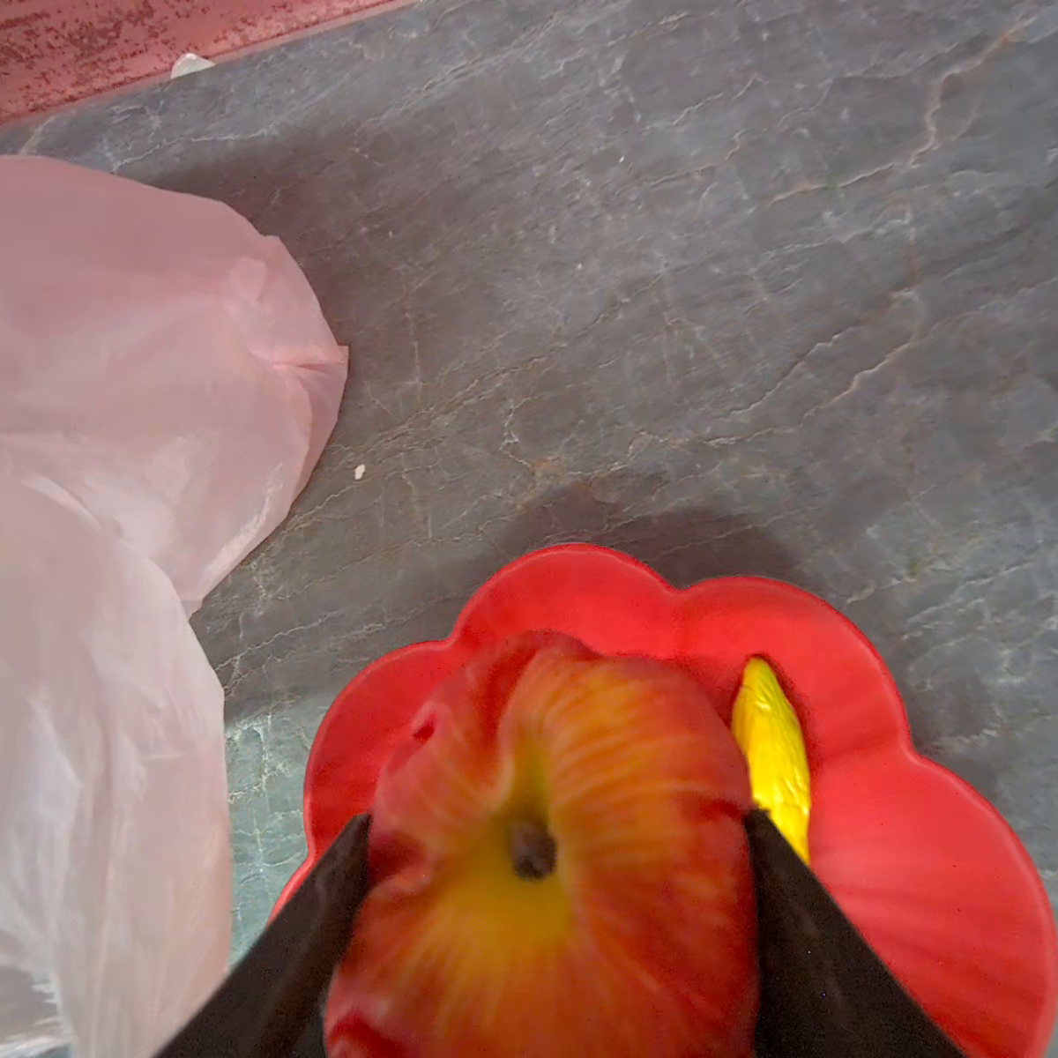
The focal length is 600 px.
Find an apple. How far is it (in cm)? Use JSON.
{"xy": [554, 931], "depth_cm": 6.9}
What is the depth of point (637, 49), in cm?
33.4
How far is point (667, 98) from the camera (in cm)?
32.3
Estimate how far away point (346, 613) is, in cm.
29.0
